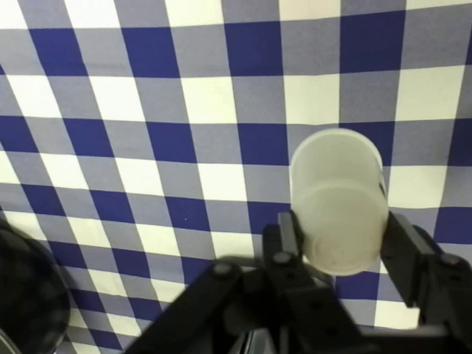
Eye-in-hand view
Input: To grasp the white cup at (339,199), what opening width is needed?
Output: 3.8 centimeters
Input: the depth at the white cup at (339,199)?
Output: 14.9 centimeters
